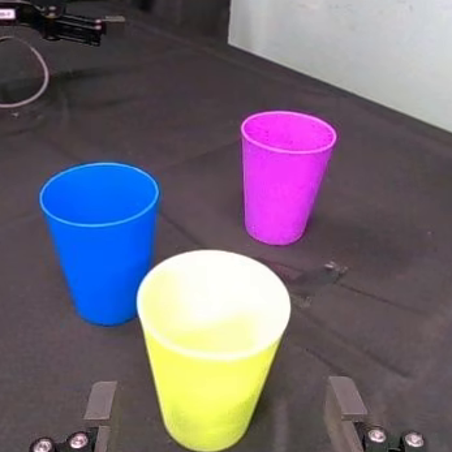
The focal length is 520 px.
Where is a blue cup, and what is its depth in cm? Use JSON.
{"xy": [99, 205], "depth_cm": 31.5}
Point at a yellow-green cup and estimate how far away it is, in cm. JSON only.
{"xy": [212, 305], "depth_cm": 24.5}
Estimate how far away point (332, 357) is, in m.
0.294
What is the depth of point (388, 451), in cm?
14.7
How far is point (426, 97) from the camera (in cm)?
81.7
